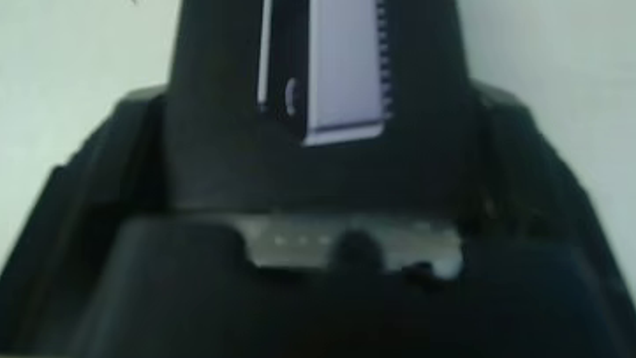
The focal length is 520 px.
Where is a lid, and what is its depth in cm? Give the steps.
Position in the image: (316, 36)
Endpoints: (182, 2), (455, 9)
Span in pixels = sqrt((455 - 182)^2 + (9 - 2)^2) = 273 px
Physical span: about 5.5 cm
Depth = focal length * physical span / span in pixels = 520 * 5.5 / 273 = 10.5 cm
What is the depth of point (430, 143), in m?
0.09
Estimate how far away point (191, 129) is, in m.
0.09
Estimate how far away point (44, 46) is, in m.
0.18
